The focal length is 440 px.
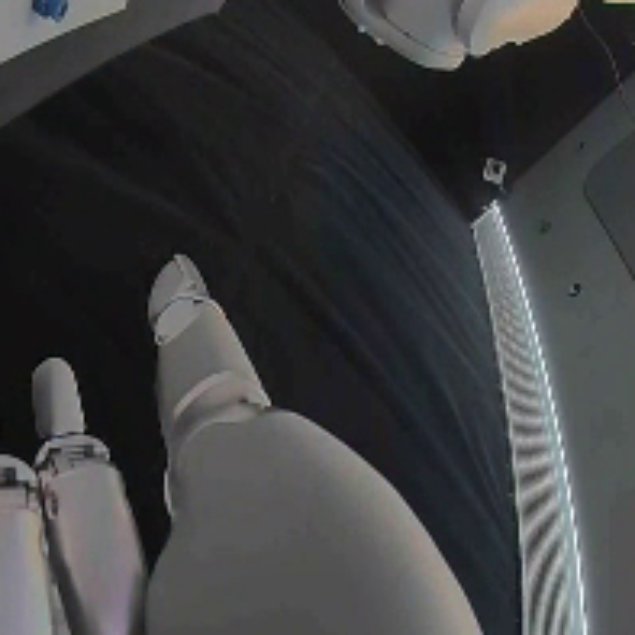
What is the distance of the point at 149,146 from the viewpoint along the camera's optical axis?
1.048 meters

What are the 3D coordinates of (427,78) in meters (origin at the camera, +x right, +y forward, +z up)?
(0.819, 3.028, 1.344)

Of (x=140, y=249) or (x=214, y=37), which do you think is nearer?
(x=140, y=249)

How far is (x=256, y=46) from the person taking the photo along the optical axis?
2.158 metres

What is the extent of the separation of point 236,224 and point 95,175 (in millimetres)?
376

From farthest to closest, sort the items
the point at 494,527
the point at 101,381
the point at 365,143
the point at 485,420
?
the point at 365,143
the point at 485,420
the point at 494,527
the point at 101,381

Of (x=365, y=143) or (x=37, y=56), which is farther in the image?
(x=365, y=143)

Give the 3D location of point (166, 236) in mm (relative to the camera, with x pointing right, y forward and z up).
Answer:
(-318, 906, 148)

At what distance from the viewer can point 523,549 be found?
1389mm

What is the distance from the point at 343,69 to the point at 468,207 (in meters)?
1.249

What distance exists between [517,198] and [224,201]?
2793mm

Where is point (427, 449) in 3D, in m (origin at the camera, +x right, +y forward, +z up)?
(0.324, 1.239, -0.288)

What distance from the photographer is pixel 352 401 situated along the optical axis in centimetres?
108.3

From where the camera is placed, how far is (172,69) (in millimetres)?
1387

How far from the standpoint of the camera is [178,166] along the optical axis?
108.4cm

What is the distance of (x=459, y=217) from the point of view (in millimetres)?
3306

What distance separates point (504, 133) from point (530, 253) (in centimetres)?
90.1

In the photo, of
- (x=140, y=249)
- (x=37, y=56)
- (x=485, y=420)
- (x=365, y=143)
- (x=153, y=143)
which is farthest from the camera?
(x=365, y=143)

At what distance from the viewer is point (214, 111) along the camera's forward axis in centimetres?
140.5

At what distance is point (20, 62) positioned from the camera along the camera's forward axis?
0.947 feet

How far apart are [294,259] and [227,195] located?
230 millimetres

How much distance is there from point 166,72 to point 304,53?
162.1cm
